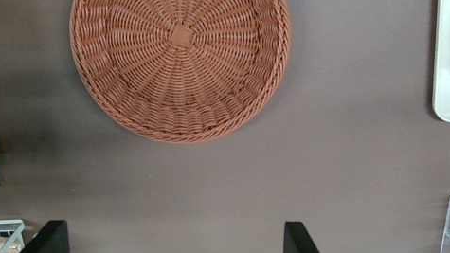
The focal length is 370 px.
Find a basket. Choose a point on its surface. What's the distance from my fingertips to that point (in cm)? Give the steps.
Where the fingertips would meet: pixel (178, 226), depth ~ 16.3 cm
Basket: pixel (181, 19), depth ~ 51.6 cm
Ahead = object depth - fingertip depth = 51.6 - 16.3 = 35.3 cm
Right of the fingertips ~ -2.3 cm
Down from the fingertips ~ -17.9 cm
Distance = sqrt(ahead**2 + right**2 + down**2) = sqrt(35.3**2 + (-2.3)**2 + (-17.9)**2) = 39.6 cm
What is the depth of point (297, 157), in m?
0.594
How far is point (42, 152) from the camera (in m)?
0.602
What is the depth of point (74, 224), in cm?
64.3
